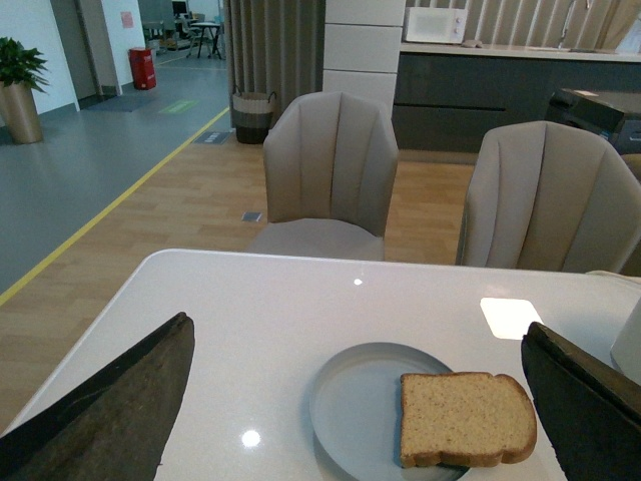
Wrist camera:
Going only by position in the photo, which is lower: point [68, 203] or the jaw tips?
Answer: The jaw tips are lower in the photo.
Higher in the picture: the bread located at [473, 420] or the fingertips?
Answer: In the picture, the fingertips appear higher than the bread located at [473, 420].
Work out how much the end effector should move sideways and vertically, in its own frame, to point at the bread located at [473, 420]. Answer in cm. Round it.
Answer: The gripper should go 16 centimetres to the right and 32 centimetres down.
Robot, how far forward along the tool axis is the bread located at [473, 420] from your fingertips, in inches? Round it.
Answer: Still 8 inches.
